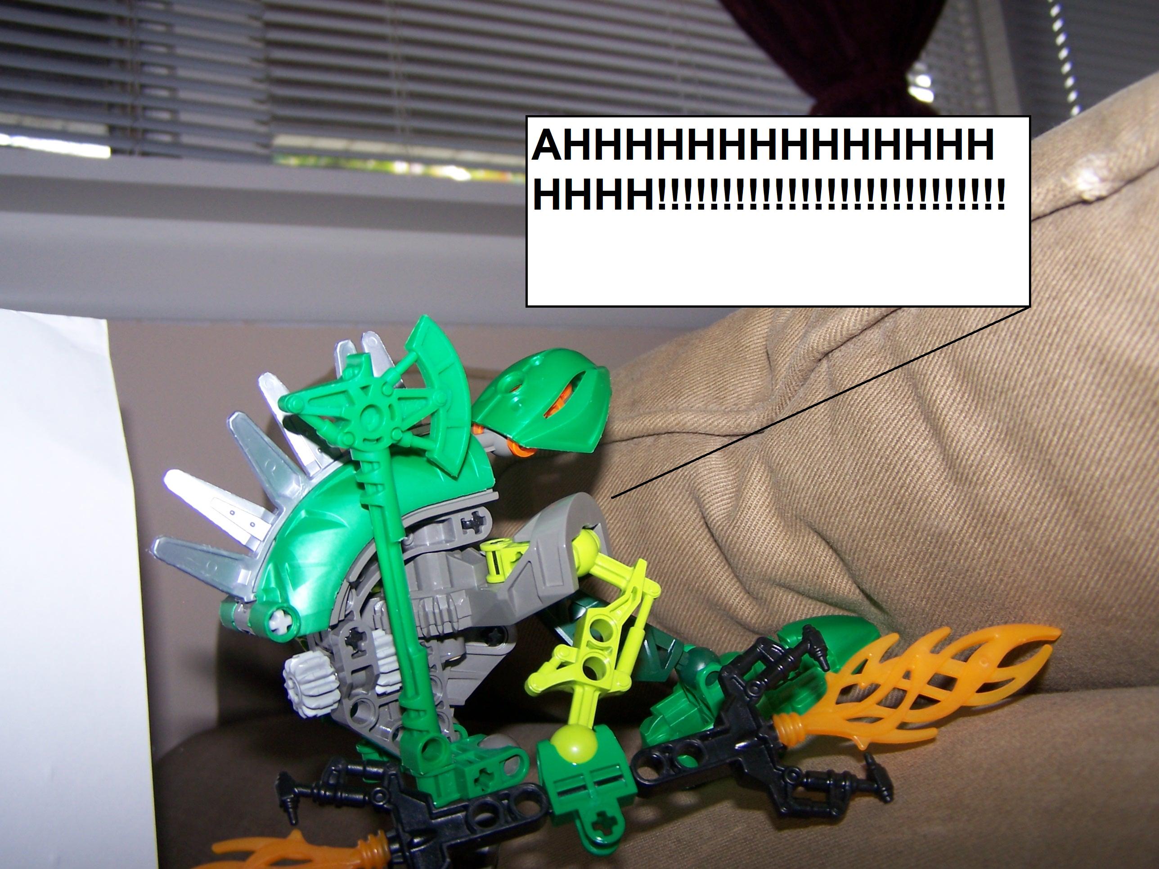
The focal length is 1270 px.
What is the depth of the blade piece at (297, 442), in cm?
25.8
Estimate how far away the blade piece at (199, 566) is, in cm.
24.2
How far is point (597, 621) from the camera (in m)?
0.257
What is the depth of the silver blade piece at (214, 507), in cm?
24.8
